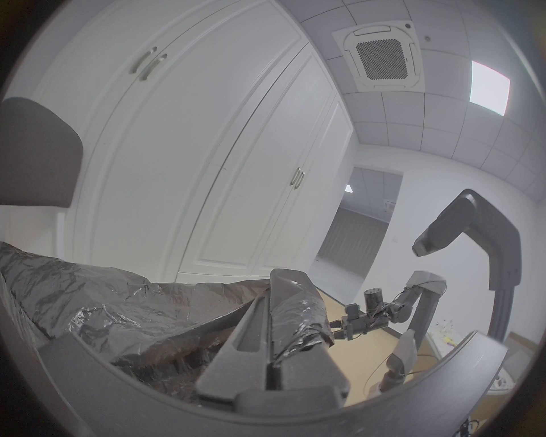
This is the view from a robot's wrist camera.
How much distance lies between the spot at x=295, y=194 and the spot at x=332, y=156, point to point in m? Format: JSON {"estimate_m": 0.44}
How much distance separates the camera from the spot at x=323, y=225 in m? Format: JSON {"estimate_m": 2.52}
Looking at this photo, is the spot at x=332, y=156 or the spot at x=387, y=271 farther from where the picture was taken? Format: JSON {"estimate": "spot at x=387, y=271"}
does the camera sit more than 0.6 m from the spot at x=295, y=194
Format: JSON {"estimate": true}
